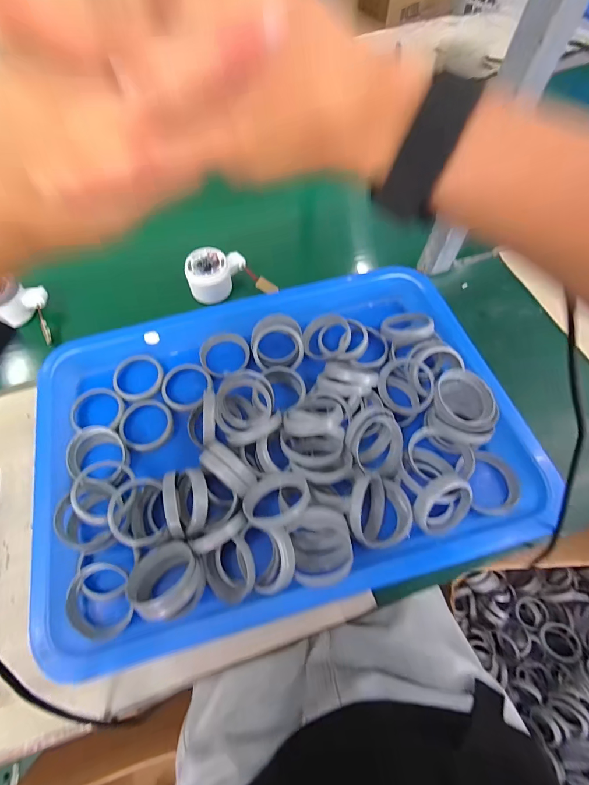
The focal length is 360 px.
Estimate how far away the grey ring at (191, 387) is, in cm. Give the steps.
Endpoints: (162, 384), (212, 384)
True size: about 5.8 cm
Apparent size = 212 - 162 = 50 px
Depth = focal length * true size / apparent size = 360 * 5.8 / 50 = 41.8 cm
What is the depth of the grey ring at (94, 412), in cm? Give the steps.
Endpoints: (72, 409), (124, 409)
True size: about 5.9 cm
Apparent size = 124 - 72 = 52 px
Depth = focal length * true size / apparent size = 360 * 5.9 / 52 = 40.8 cm
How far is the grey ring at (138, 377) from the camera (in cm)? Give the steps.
Endpoints: (112, 378), (163, 378)
True size: about 5.9 cm
Apparent size = 163 - 112 = 51 px
Depth = focal length * true size / apparent size = 360 * 5.9 / 51 = 41.6 cm
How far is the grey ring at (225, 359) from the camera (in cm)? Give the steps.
Endpoints: (199, 355), (250, 355)
True size: about 6.1 cm
Apparent size = 250 - 199 = 51 px
Depth = focal length * true size / apparent size = 360 * 6.1 / 51 = 43.1 cm
